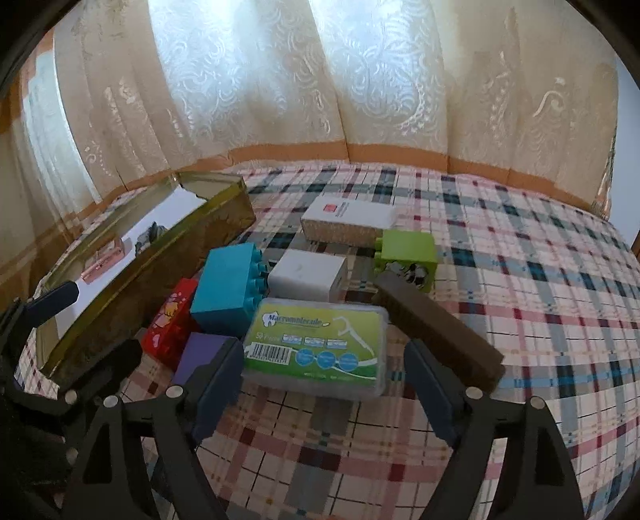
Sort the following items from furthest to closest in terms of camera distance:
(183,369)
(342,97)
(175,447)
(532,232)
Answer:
(342,97) > (532,232) > (183,369) > (175,447)

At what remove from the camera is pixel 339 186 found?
29.3 centimetres

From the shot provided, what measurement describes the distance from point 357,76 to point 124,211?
1.237 ft

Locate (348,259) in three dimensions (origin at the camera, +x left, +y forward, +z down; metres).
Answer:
(-0.021, 0.201, -0.013)

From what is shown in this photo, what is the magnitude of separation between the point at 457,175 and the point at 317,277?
0.277m

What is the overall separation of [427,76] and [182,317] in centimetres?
35.4

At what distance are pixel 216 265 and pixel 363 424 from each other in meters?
0.144

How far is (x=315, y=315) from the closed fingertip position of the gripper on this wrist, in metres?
0.017

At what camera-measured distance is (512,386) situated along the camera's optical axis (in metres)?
0.107

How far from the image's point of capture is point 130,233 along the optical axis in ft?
0.925

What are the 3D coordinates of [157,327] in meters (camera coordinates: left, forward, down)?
(0.109, 0.133, 0.034)

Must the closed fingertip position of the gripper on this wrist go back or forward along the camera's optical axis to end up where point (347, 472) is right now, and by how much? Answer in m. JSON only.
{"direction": "back", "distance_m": 0.035}

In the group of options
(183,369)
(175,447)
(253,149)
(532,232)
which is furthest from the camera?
(253,149)

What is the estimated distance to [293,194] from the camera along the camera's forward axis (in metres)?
0.293

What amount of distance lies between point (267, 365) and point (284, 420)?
0.114 feet

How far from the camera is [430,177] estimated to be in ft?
0.963

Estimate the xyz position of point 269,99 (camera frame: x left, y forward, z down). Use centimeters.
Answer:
(8.0, 29.0, -26.2)

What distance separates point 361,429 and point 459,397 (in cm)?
6.6

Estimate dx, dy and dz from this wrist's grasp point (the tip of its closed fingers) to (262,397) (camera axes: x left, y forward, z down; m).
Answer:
(0.037, 0.000, 0.035)

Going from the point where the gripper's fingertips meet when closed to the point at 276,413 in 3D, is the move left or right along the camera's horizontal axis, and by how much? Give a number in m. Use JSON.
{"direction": "left", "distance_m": 0.027}

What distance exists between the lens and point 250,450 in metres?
0.106

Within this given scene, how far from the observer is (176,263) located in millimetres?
195

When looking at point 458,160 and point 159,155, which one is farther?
point 159,155

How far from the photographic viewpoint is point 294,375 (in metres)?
0.115

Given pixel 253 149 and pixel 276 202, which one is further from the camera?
pixel 253 149

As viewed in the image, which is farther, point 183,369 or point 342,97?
point 342,97

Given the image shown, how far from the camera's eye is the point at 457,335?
0.384 feet
